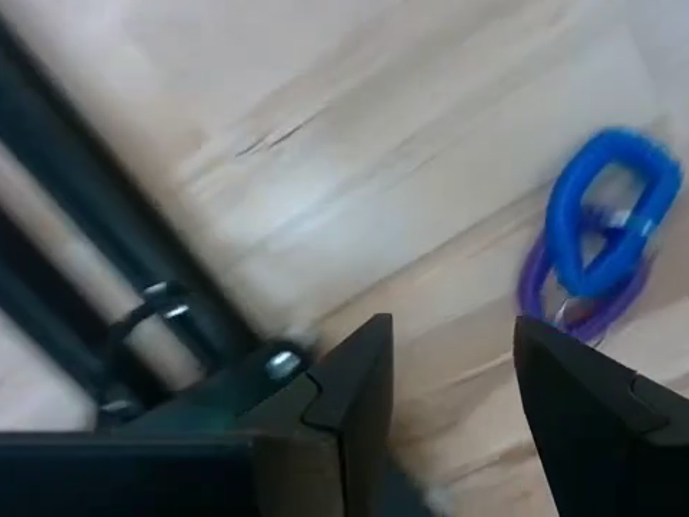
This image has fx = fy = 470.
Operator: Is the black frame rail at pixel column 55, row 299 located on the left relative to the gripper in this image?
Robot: yes
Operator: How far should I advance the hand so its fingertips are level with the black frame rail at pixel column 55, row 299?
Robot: 6.8 centimetres or so.
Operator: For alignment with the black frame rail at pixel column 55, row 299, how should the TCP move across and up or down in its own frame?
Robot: Move the gripper 15.0 centimetres to the left and 2.0 centimetres down.
